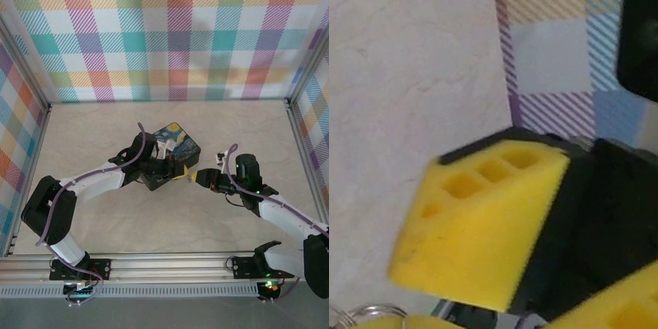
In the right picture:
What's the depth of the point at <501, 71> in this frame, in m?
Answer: 0.586m.
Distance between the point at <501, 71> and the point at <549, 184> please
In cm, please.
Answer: 43.5cm.
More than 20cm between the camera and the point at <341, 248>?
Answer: Yes.
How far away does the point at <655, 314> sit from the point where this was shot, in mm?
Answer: 118mm.
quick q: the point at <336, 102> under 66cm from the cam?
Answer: Yes.
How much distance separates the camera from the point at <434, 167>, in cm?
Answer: 15.7cm.
